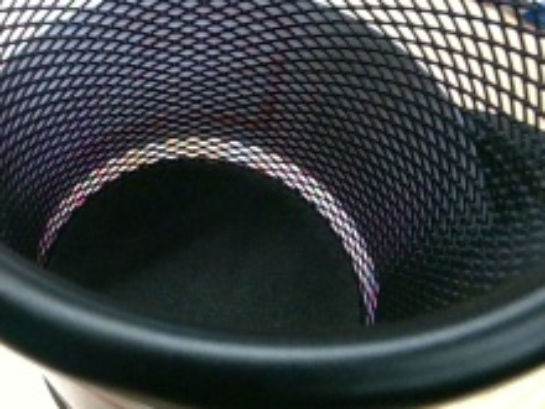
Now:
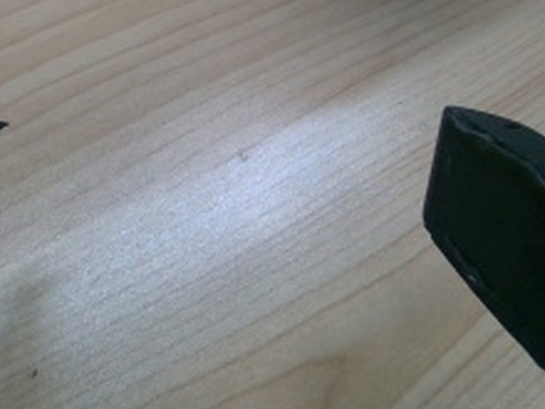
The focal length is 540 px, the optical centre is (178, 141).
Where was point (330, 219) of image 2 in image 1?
out of view
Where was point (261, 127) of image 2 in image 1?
out of view
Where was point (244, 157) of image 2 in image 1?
out of view
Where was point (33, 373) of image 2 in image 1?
out of view
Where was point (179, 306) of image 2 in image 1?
out of view
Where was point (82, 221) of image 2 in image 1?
out of view
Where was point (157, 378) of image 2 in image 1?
out of view
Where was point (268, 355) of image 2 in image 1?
out of view
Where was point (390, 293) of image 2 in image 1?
out of view
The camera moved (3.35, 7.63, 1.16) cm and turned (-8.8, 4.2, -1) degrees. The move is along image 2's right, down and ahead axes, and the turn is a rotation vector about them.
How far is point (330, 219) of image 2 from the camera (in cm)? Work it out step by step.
Match in image 1: out of view, so can't triangulate
Estimated depth ≈ 14.0 cm
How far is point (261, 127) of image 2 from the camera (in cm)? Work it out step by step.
Match in image 1: out of view, so can't triangulate
Estimated depth ≈ 15.3 cm
